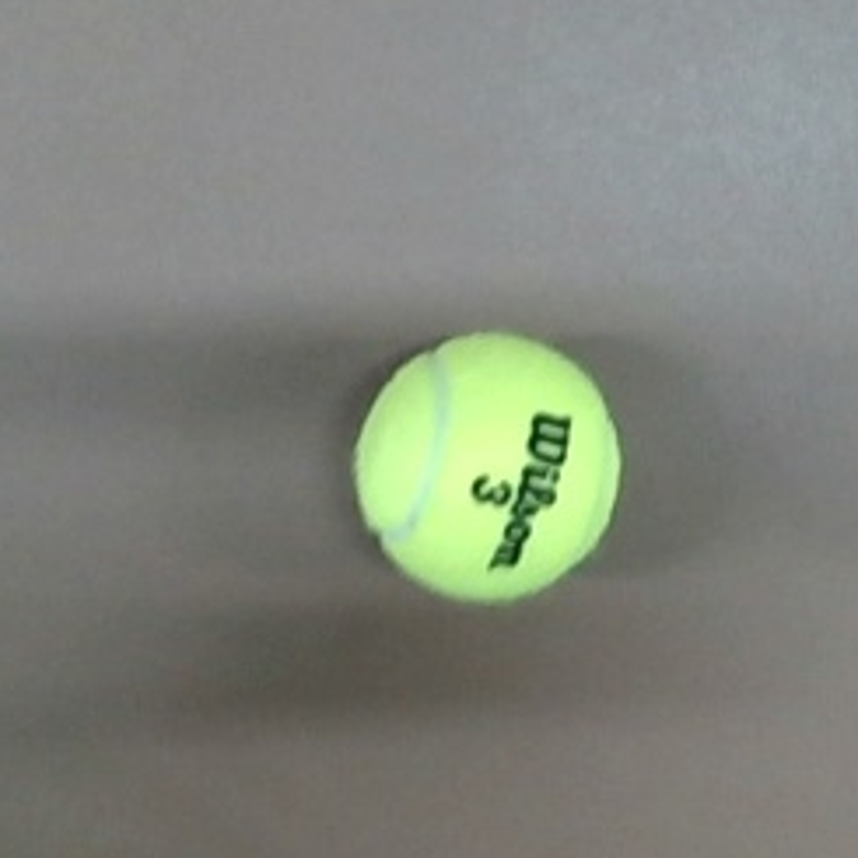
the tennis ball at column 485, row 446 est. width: 6.7 cm
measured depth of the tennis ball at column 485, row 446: 33.3 cm
